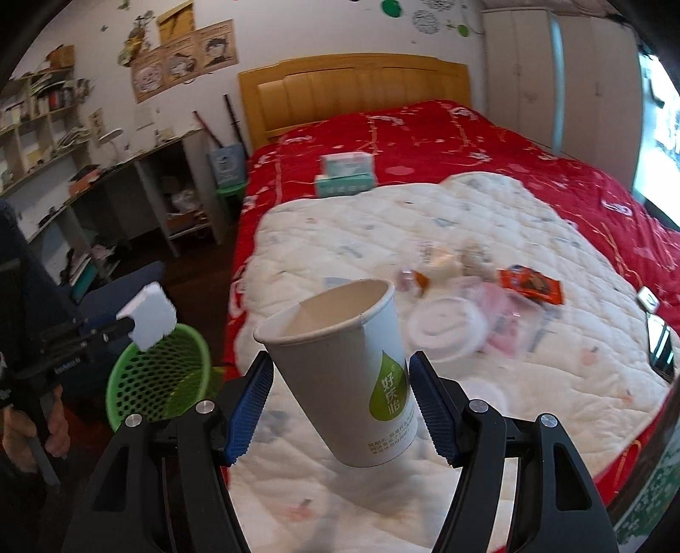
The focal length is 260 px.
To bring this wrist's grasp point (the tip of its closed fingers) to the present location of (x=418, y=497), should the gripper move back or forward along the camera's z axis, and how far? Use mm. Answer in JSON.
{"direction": "forward", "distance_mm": 22}

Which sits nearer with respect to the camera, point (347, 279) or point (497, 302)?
point (497, 302)

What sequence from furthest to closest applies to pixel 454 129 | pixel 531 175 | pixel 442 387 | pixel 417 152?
pixel 454 129, pixel 417 152, pixel 531 175, pixel 442 387

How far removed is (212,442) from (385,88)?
6.737 ft

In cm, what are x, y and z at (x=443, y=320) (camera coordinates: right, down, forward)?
(10.8, 3.2, 25.6)

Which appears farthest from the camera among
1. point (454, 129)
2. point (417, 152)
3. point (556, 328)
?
point (454, 129)

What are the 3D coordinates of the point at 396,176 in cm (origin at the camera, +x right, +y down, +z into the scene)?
(17.0, -33.5, 71.6)

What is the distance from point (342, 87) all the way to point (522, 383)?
1.900 m

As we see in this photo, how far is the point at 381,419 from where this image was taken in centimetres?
10.1

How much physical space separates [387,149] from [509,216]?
27.30 inches

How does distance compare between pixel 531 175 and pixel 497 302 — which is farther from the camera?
pixel 531 175

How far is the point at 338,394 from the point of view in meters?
0.095

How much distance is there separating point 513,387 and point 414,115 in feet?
5.641

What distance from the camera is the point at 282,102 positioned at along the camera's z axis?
139.1 cm

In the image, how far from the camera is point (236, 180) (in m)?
1.593

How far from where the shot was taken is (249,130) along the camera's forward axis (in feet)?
4.833

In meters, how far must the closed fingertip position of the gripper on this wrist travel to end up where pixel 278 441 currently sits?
0.156

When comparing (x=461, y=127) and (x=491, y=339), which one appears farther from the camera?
(x=461, y=127)

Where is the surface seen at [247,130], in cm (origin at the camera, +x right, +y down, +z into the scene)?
(-65.5, -112.8, 153.4)

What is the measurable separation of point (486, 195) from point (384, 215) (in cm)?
32.2

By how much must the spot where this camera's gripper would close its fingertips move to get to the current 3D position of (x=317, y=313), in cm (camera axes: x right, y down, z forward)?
(-1.3, -2.4, 1.0)

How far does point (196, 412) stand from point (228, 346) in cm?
38.7

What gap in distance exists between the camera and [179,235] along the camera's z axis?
1.471 metres

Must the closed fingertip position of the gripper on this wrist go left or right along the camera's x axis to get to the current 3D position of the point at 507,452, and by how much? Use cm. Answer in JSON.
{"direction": "right", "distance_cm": 5.1}

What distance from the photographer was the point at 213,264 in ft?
4.714

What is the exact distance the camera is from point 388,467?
181 millimetres

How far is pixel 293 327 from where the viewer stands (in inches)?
5.18
